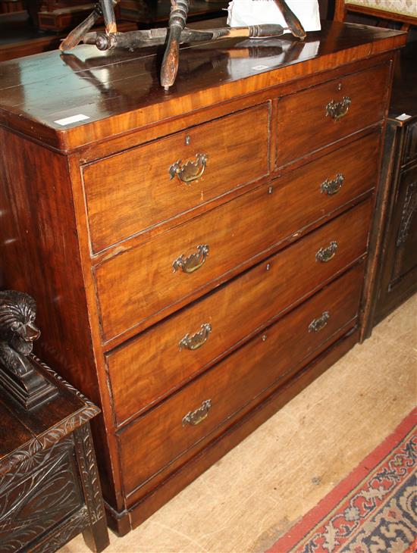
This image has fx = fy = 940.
How far are the long drawer located at (227, 237) and the brass drawer handle located at (189, 169) from each other in feet? Answer in JSON.
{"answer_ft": 1.0}
which of the long drawer located at (227, 237) and the white paper label located at (71, 120) does the camera see from farther away
Answer in JSON.
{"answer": "long drawer"}
wondering how long the brass drawer handle located at (189, 169) is
Measure in feet. Answer in JSON.
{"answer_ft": 0.3}
